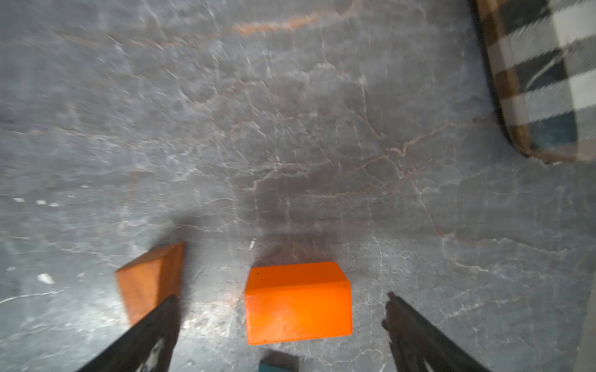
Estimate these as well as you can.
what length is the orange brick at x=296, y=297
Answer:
5.9 cm
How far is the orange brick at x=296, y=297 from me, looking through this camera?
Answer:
11.7 cm
